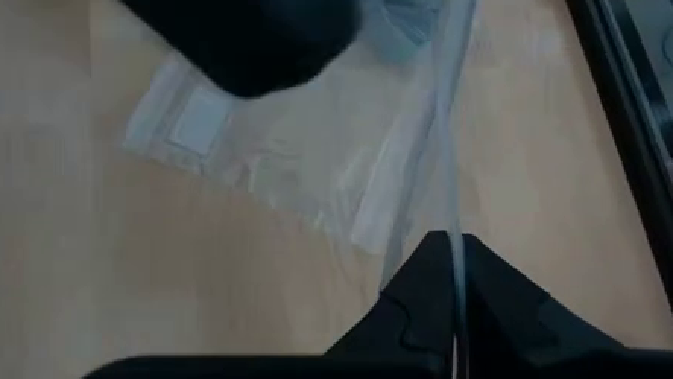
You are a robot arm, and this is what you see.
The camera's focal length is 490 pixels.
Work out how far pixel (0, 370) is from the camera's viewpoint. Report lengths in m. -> Maybe 0.234 m.
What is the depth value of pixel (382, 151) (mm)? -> It's about 304 mm away.
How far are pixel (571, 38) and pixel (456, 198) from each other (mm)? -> The distance is about 180 mm.
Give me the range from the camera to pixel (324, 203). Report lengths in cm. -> Maybe 28.6 cm.
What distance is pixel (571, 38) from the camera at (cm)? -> Estimated at 36.9 cm.
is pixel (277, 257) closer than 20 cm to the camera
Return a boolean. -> false
